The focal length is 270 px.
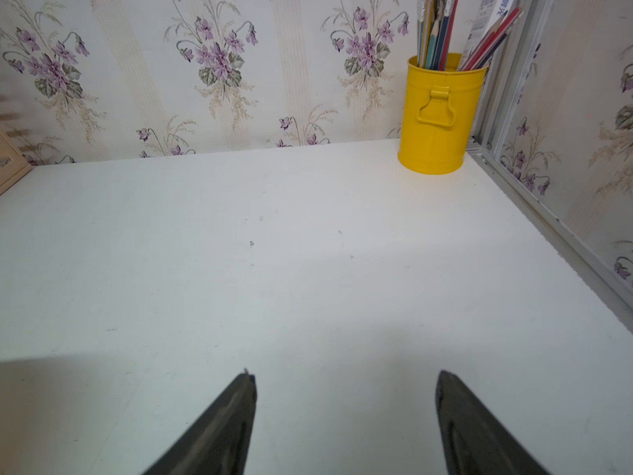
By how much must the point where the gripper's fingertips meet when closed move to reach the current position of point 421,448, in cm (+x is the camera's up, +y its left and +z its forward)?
(-6.5, -5.2, 5.6)

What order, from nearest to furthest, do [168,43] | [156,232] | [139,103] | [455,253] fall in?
[455,253] → [156,232] → [168,43] → [139,103]

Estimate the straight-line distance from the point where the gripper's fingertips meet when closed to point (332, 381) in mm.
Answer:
95

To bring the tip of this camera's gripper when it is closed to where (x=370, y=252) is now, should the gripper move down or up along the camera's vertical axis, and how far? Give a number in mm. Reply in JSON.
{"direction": "up", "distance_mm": 36}

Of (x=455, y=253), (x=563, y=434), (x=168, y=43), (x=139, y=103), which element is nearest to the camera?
(x=563, y=434)

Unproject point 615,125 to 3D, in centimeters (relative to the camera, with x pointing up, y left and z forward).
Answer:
(11.3, -32.6, 26.0)

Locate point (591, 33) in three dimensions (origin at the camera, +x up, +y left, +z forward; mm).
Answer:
(218, -316, 276)

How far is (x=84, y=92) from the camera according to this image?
0.427 meters

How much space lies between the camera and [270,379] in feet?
0.610

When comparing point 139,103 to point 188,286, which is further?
point 139,103

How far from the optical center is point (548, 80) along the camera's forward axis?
337 mm

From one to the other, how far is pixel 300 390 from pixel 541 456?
0.145m

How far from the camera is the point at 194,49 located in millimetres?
397

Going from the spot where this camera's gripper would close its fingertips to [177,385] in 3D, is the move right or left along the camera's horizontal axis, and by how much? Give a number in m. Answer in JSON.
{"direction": "left", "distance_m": 0.102}

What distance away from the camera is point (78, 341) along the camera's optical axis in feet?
0.728

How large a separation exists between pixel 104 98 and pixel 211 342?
42.4 centimetres

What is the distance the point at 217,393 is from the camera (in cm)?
18.3

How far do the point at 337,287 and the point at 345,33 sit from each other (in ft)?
1.154

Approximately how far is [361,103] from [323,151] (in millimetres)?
110

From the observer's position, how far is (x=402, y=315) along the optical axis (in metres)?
0.209

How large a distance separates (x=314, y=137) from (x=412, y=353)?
38.0 cm

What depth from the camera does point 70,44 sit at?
39.3cm

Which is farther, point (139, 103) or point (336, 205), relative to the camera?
point (139, 103)

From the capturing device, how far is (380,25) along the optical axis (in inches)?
14.86

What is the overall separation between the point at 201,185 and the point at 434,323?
0.322m

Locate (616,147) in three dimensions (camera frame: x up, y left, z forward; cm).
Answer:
(9.2, -32.8, 26.1)

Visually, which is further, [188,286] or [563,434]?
[188,286]
